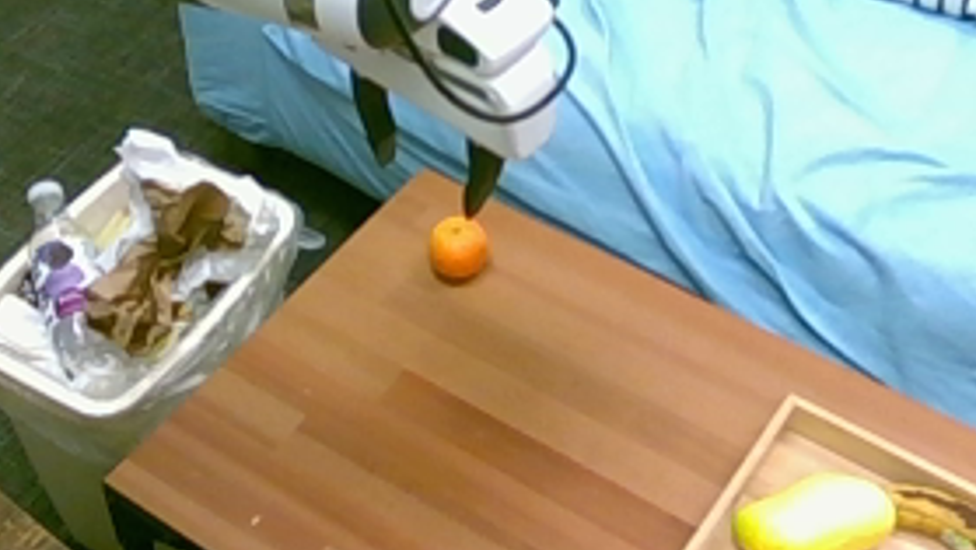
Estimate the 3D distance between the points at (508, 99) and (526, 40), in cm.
4.0
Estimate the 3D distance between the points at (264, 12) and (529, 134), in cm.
21.3
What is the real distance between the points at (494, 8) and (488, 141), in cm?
11.6
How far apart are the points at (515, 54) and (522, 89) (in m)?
0.027
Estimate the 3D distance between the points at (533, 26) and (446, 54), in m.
0.060
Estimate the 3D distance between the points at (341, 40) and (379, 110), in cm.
25.2
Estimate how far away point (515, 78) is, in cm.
89.9
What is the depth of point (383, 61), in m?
0.990
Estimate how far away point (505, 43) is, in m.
0.879
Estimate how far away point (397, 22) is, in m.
0.785
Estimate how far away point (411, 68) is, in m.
0.971
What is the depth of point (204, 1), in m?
0.828
